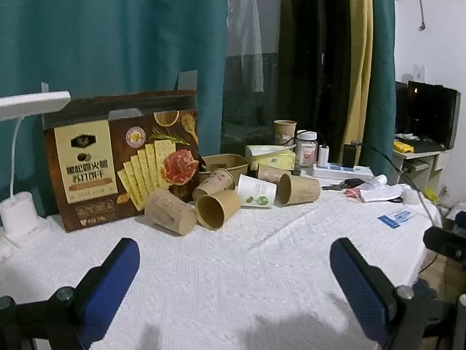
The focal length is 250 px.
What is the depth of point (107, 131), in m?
0.426
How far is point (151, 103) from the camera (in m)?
0.470
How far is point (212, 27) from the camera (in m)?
0.546
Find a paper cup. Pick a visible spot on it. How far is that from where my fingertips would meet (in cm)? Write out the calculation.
Where the fingertips would meet: at (233, 235), depth ~ 13.1 cm
Paper cup: at (163, 209), depth ~ 44.7 cm
Ahead = object depth - fingertip depth = 44.7 - 13.1 = 31.6 cm
Right of the fingertips ~ -13.1 cm
Down from the fingertips ~ 3.7 cm
Distance = sqrt(ahead**2 + right**2 + down**2) = sqrt(31.6**2 + (-13.1)**2 + 3.7**2) = 34.4 cm
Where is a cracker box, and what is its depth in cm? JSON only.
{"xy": [111, 151], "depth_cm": 44.3}
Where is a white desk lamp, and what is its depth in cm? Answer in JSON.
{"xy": [55, 101], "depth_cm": 31.1}
